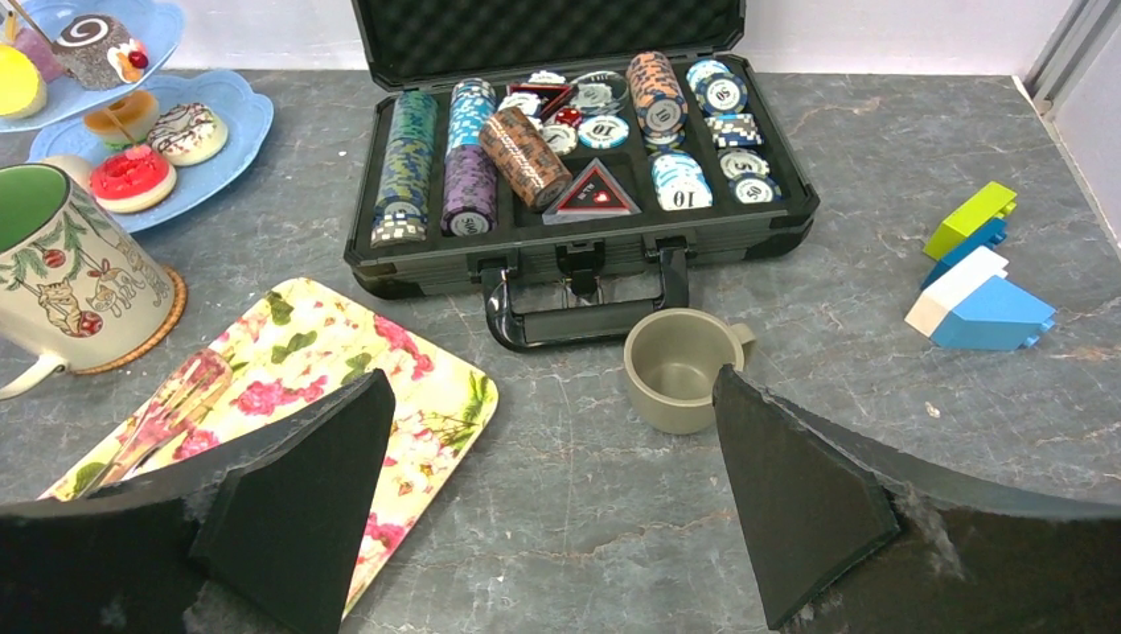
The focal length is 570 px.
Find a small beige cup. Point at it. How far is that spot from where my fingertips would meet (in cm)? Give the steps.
Where the fingertips would meet: at (551, 383), depth ~ 15.0 cm
Small beige cup: at (674, 370), depth ~ 36.7 cm
Forward = object depth - fingertip depth = 36.7 - 15.0 = 21.7 cm
Right of the fingertips ~ 7.7 cm
Down from the fingertips ~ 1.6 cm
Total distance = sqrt(forward**2 + right**2 + down**2) = sqrt(21.7**2 + 7.7**2 + 1.6**2) = 23.1 cm
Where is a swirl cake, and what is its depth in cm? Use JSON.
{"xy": [99, 46], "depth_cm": 45.2}
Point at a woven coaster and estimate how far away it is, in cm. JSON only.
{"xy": [156, 337], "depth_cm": 43.2}
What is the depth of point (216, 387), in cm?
39.9
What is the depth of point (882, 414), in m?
0.348
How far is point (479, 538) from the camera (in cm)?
32.6
